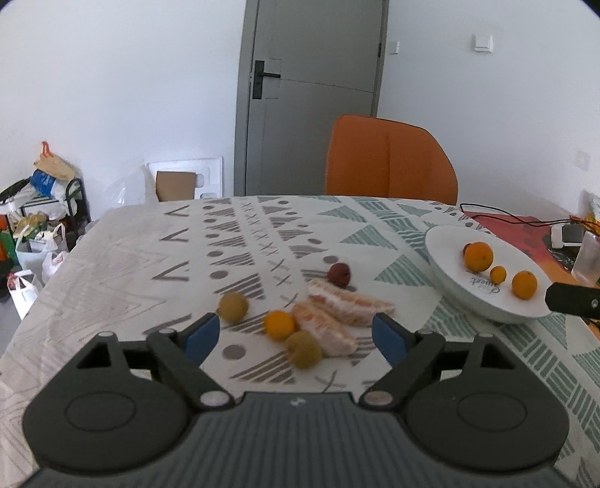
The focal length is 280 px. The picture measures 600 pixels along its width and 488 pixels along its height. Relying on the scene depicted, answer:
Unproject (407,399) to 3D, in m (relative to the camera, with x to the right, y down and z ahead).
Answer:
(0.028, 0.038, 0.061)

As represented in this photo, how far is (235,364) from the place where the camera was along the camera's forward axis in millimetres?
194

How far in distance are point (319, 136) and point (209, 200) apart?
1.346 metres

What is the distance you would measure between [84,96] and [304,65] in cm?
133.3

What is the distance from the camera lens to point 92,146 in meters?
1.252

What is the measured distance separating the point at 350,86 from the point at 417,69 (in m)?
0.457

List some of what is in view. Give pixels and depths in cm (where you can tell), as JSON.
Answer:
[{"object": "dark red fruit", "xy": [338, 274], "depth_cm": 28.3}, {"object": "orange chair", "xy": [390, 165], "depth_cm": 80.3}, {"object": "plastic cup", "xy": [591, 259]}, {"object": "small orange fruit", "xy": [278, 325], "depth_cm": 21.3}]

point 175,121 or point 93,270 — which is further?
point 175,121

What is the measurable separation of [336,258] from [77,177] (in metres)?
1.790

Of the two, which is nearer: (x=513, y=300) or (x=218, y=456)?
(x=218, y=456)

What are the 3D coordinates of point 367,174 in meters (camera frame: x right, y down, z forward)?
(0.196, -0.215, 0.752)

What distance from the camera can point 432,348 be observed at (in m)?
0.083

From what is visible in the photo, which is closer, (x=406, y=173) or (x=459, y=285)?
(x=459, y=285)

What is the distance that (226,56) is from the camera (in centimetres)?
123.9

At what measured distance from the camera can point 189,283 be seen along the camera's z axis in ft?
0.859

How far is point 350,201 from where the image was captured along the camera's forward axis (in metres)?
0.508

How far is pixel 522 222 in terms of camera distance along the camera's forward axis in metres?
0.585

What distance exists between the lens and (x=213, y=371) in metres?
0.186
